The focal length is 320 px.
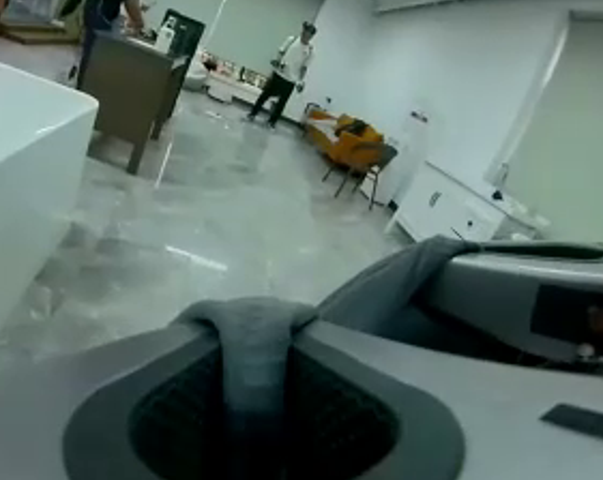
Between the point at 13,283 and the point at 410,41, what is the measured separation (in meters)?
4.972

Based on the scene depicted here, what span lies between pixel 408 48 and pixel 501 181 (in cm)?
264.3

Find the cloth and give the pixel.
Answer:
(249,352)

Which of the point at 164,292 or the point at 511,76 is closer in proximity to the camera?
the point at 164,292

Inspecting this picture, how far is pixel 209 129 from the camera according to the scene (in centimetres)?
324.1

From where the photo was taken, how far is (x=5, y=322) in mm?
739

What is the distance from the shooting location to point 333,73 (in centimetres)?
458.3

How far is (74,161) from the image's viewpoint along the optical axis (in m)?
0.917

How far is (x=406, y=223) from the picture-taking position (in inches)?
113.21

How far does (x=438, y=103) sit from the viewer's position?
11.114 ft

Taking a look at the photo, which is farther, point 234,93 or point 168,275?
point 234,93

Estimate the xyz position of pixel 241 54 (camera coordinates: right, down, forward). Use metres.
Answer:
(-0.844, -2.710, 4.171)

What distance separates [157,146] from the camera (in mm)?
2241

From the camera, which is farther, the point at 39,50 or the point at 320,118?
the point at 320,118

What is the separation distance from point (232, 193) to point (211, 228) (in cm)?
54.8

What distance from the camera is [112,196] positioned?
58.85 inches

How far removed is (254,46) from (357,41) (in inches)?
62.77

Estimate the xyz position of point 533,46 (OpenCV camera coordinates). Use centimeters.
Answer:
(220.4, -160.7, 234.6)
